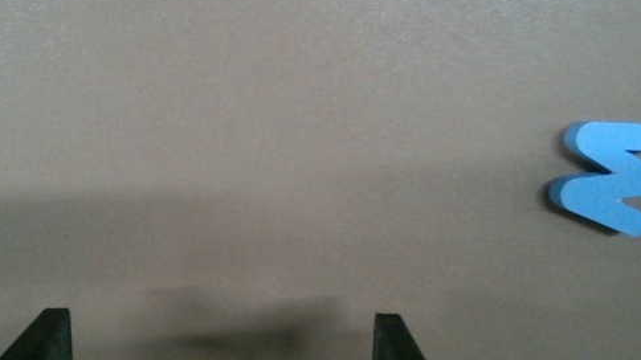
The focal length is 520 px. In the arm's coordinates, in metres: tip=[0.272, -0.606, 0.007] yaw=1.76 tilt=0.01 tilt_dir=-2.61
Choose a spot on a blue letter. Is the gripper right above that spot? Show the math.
Blue letter: at (591, 195)
Going straight down, the gripper lands at: (226, 316)
Gap right in the image ≈ 0.123 m
Gap up in the image ≈ 0.044 m
Image right, in the arm's axes = (cos(yaw), sin(yaw)) = (cos(1.76), sin(1.76)) = (-0.188, 0.982)
Image up, in the arm's axes = (-sin(yaw), cos(yaw)) = (-0.982, -0.188)
Move = gap right × image right + gap up × image up = 0.123 × (-0.188, 0.982) + 0.044 × (-0.982, -0.188) = (-0.066, 0.113) m
Goal = tip + move = (0.272, -0.606) + (-0.066, 0.113) = (0.206, -0.493) m
Length of the move = √((-0.066)² + 0.113²) = 0.131 m
Lined up (within 0.02 m)? 0.131 ≥ 0.02, so no
